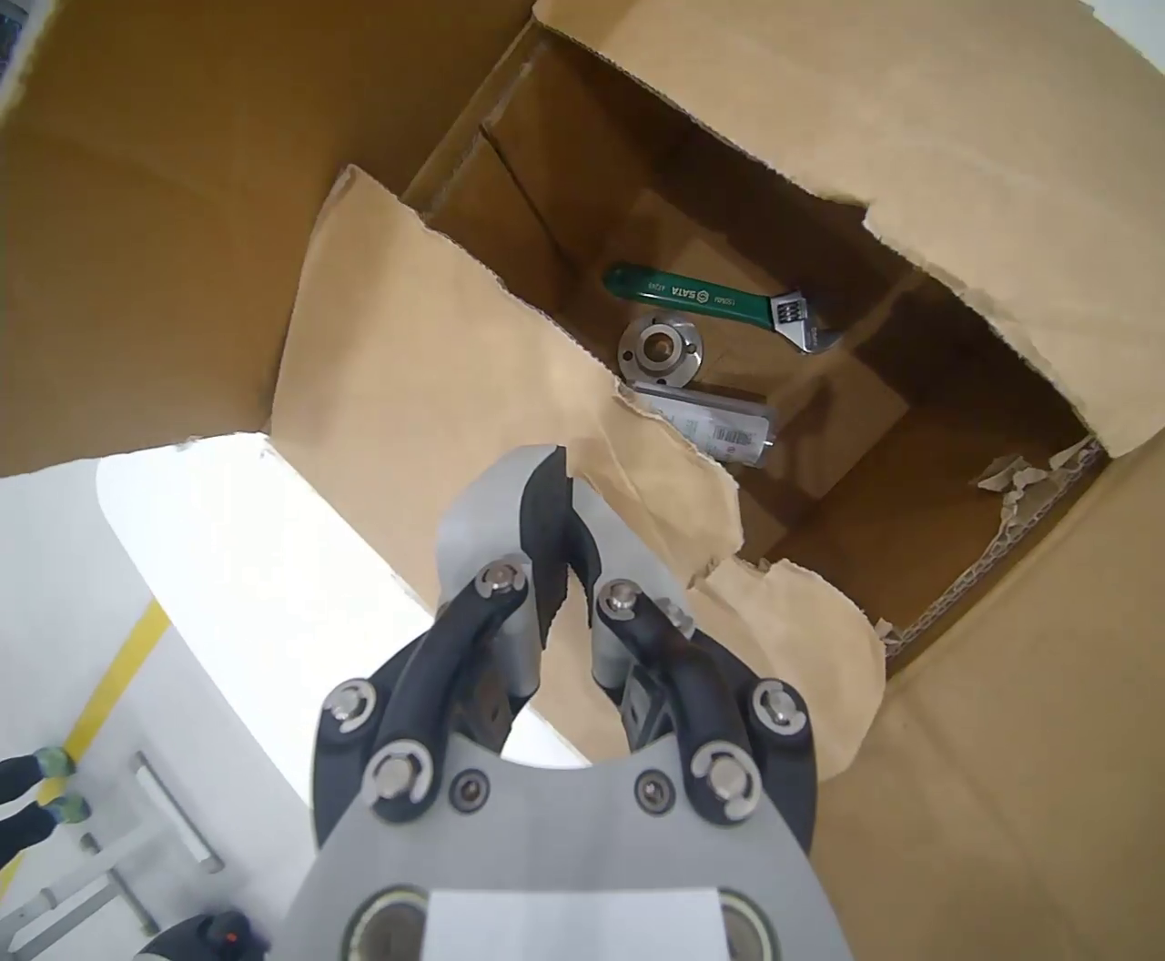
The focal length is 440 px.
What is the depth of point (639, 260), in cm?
29.6
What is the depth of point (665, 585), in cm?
9.2
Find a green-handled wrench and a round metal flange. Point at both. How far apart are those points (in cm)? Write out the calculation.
Green-handled wrench: at (786, 315), depth ≈ 27.4 cm
Round metal flange: at (661, 348), depth ≈ 29.3 cm
Offset across the image ≈ 7.9 cm
Depth offset = 29.3 - 27.4 = 1.9 cm
Straight-line distance = √(offset across the image² + depth offset²) = √(7.9² + 1.9²) = 8.1 cm
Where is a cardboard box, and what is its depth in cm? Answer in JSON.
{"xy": [952, 175], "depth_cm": 10.8}
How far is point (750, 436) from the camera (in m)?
0.258
